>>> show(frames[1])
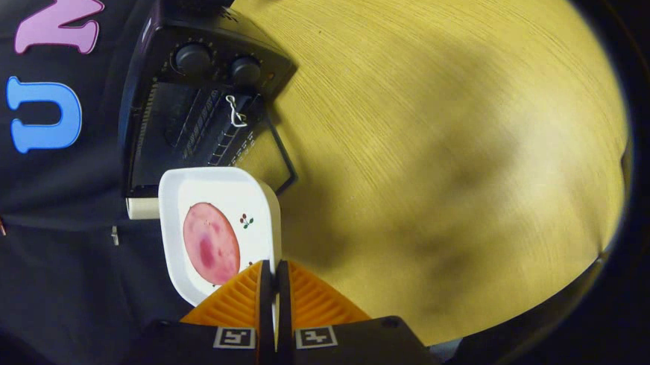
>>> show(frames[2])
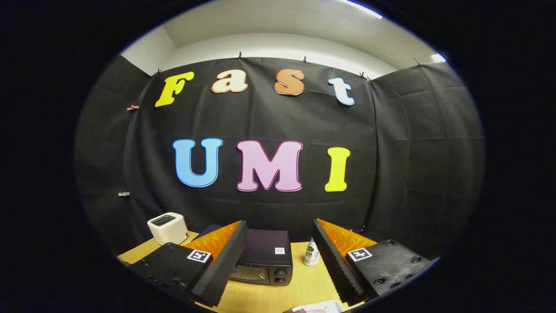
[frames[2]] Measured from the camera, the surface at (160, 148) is 69.2 cm away.
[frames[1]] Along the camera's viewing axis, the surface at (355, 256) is 27.8 cm out.
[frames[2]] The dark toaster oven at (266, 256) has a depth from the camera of 32.7 cm.
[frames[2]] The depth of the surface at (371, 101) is 93.0 cm.
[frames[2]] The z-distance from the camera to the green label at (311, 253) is 43.9 cm.
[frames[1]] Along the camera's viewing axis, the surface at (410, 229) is 23.5 cm out.
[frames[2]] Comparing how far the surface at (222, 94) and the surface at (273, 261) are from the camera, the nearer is the surface at (273, 261).
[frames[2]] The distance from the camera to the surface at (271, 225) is 77.7 cm.
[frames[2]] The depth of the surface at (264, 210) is 77.6 cm.
